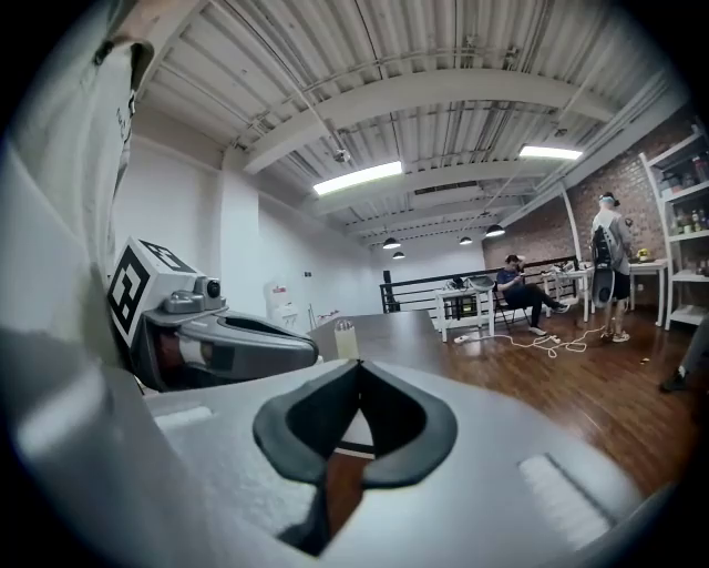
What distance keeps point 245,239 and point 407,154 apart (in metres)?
2.484

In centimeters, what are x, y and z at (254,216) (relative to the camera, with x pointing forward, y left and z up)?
(170.7, 120.0, 75.5)

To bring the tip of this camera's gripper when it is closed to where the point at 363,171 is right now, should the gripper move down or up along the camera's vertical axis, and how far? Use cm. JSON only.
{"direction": "up", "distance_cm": 129.7}

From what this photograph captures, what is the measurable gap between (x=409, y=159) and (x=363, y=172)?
1.105 m

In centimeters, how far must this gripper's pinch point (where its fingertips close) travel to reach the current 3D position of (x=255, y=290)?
190.0

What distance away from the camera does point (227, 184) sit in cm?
136.3

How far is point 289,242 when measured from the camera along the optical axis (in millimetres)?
2586

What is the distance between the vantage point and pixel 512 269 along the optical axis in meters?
1.936

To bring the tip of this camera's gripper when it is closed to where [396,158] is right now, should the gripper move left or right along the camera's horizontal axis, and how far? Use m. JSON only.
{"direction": "right", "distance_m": 0.597}

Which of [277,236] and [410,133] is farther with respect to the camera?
[277,236]

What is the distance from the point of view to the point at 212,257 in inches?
53.52

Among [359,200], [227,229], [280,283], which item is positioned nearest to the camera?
[227,229]

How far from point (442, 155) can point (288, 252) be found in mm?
2892

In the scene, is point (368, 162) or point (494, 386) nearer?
point (494, 386)

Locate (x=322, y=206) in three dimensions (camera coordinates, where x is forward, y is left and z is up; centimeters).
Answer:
(313.2, 67.8, 148.3)

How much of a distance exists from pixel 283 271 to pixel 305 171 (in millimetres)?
1563

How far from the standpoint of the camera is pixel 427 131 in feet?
5.364

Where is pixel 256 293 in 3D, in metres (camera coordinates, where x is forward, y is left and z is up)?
(1.666, 1.098, -0.130)

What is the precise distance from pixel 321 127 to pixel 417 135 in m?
1.322

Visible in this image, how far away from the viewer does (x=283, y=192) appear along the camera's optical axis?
240.2 cm

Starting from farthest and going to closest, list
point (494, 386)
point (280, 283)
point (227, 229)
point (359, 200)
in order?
point (359, 200)
point (280, 283)
point (227, 229)
point (494, 386)

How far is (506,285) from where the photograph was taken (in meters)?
1.843

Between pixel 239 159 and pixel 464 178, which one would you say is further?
pixel 464 178

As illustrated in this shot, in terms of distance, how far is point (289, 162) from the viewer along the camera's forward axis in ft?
6.493

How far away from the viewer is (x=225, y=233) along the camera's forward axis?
1358 mm

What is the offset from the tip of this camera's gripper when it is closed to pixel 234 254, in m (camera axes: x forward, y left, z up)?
(1.338, 1.219, 0.322)

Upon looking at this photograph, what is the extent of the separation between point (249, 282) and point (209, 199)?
3.408 ft
